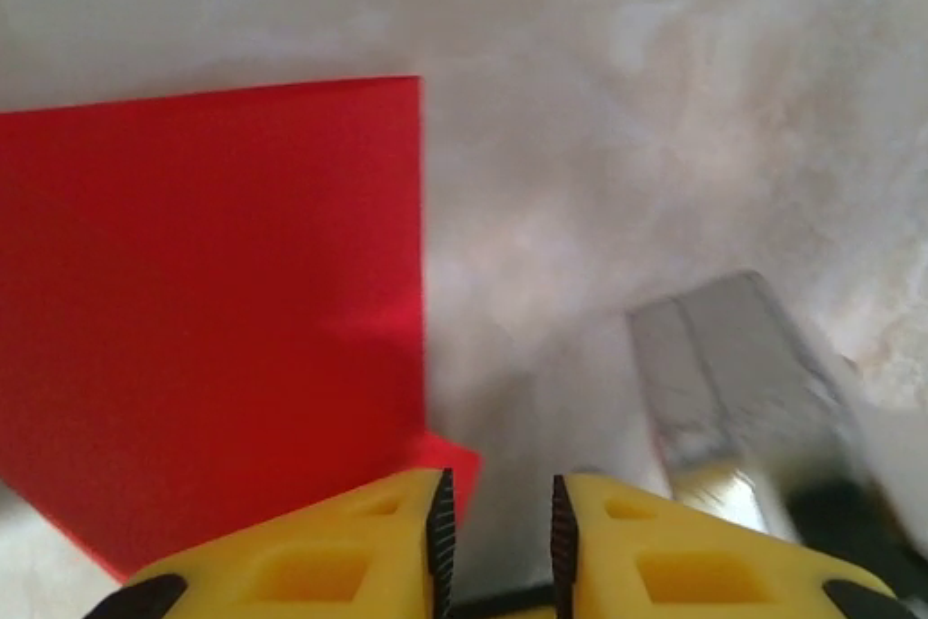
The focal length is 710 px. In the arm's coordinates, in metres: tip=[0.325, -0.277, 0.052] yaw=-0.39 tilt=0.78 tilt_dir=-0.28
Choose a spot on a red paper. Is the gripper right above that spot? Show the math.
Red paper: pixel (187, 296)
Where the gripper would land: (353, 395)
Offset right in the image ≈ -0.023 m
Offset up in the image ≈ 0.025 m
Image right, in the arm's axes = (cos(yaw), sin(yaw)) = (cos(-0.39), sin(-0.39)) = (0.925, -0.380)
Image up, in the arm's axes = (-sin(yaw), cos(yaw)) = (0.380, 0.925)
Move = offset right × image right + offset up × image up = -0.023 × (0.925, -0.380) + 0.025 × (0.380, 0.925) = (-0.012, 0.032) m
New position = tip + move = (0.325, -0.277) + (-0.012, 0.032) = (0.313, -0.245) m
Distance to move = √((-0.012)² + 0.032²) = 0.034 m
Lined up (within 0.02 m)? 0.034 ≥ 0.02, so no
